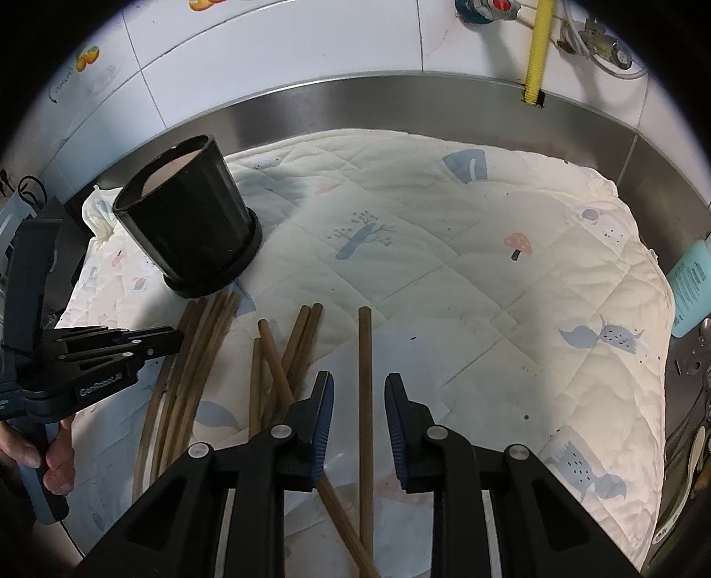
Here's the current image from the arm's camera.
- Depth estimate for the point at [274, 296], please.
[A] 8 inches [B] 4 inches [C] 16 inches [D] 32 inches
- A
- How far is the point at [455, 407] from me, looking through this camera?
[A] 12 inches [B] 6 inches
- B
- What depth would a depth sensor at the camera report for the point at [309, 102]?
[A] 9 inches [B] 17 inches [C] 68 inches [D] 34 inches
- A
